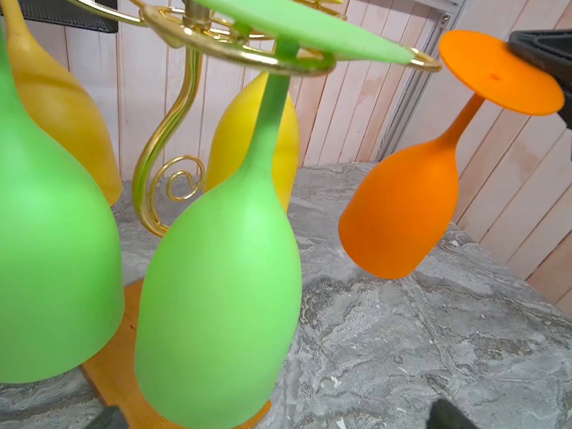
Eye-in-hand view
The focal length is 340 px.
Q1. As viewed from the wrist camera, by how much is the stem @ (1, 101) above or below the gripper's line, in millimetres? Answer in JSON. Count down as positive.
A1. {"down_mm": -70}

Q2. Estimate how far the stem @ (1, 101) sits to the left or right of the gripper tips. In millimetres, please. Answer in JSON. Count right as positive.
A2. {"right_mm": -100}

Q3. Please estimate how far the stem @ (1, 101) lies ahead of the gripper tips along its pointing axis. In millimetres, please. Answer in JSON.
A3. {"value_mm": 67}

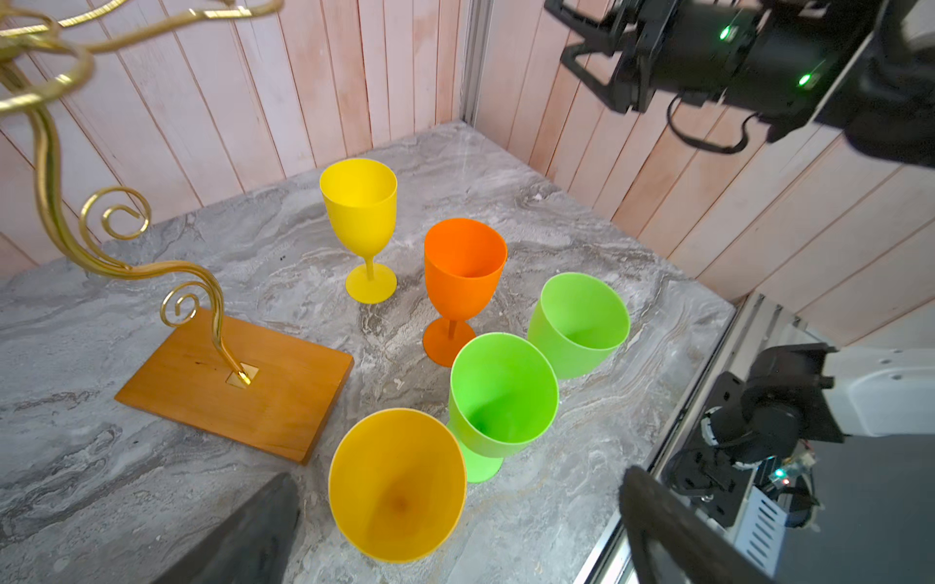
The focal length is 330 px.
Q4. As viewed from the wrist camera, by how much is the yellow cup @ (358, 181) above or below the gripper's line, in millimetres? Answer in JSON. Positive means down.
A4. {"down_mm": -28}

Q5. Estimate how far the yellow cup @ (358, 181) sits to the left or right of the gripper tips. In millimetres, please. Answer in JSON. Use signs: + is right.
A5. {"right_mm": -121}

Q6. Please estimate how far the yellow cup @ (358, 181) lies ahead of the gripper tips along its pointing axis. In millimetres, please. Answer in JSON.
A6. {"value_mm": 351}

